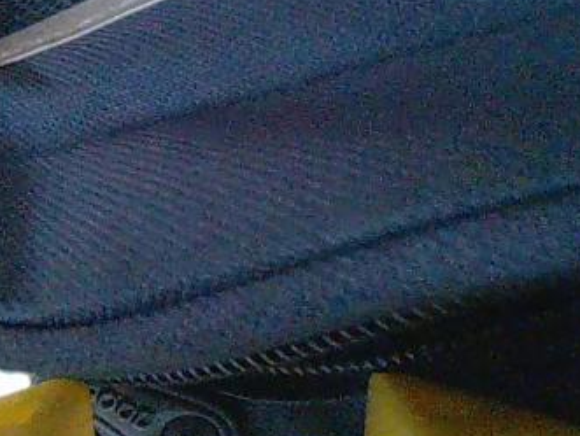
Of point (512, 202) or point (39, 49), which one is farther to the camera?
point (39, 49)

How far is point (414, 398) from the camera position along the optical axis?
0.084 m

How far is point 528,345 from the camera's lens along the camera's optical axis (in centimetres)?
8.8

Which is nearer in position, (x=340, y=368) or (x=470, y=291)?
(x=470, y=291)

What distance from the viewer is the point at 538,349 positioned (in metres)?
0.088

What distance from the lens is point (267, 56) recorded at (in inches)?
3.11

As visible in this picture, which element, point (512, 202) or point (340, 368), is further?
point (340, 368)

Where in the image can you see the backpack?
(353, 79)

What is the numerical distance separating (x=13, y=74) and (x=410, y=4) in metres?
0.055

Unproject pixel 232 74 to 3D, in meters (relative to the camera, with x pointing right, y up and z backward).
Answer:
(-0.007, 0.017, -0.080)

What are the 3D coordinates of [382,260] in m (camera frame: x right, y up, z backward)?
(0.009, -0.004, -0.070)

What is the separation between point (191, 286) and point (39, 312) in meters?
0.019

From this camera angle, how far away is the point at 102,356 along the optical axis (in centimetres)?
7.2

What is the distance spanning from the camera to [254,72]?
79 millimetres

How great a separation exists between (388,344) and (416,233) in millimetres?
26

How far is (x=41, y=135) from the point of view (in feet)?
0.289

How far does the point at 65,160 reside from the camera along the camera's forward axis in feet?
0.278
